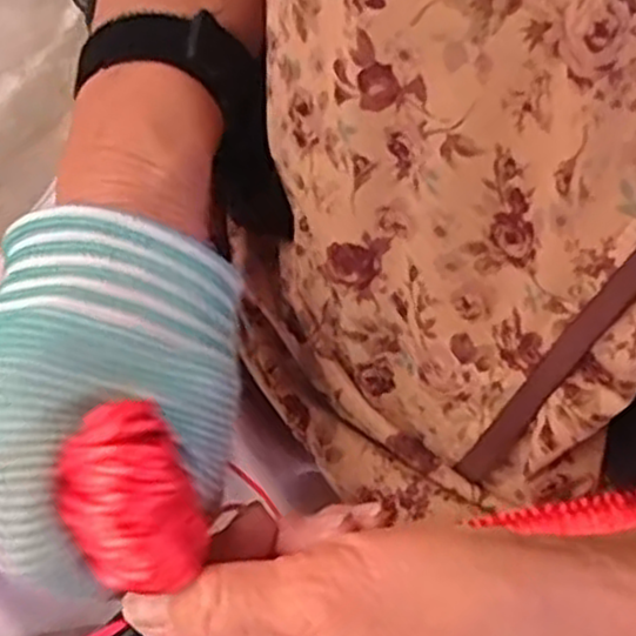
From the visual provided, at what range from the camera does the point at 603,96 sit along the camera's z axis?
211 mm

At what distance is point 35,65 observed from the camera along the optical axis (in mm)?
986

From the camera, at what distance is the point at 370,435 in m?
0.329

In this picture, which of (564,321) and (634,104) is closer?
(634,104)

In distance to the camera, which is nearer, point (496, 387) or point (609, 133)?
point (609, 133)

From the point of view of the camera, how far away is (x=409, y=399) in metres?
0.312

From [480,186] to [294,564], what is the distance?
114 mm

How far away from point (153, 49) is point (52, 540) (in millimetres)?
166

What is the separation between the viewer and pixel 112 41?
309mm

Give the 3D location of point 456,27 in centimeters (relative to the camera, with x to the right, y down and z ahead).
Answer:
(3.4, -7.1, 22.0)

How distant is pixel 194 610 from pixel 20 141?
2.570ft

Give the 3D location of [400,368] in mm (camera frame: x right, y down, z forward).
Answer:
(28, 18, 307)

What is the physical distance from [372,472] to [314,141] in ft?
0.406

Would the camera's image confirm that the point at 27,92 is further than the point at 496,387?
Yes

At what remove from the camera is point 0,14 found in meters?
1.018

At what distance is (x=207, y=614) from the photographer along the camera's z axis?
0.237 m

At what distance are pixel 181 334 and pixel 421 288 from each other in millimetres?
75

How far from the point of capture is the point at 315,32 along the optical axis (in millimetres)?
259

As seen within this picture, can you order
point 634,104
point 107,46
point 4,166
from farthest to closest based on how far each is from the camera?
point 4,166 > point 107,46 > point 634,104

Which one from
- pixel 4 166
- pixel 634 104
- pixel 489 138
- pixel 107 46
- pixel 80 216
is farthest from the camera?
pixel 4 166

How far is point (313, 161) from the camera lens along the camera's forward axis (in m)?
0.282

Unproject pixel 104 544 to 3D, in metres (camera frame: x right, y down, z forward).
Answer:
(-0.055, 0.058, 0.224)

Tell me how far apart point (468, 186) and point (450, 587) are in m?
0.107
